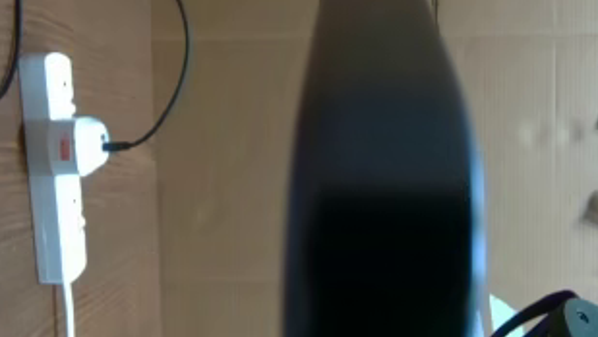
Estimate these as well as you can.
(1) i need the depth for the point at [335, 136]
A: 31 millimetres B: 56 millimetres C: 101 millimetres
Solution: B
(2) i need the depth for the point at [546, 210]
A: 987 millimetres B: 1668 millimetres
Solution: A
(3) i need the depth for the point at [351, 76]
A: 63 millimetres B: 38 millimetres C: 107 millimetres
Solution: A
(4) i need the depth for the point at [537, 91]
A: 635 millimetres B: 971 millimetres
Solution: B
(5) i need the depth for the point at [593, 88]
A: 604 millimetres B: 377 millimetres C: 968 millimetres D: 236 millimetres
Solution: C
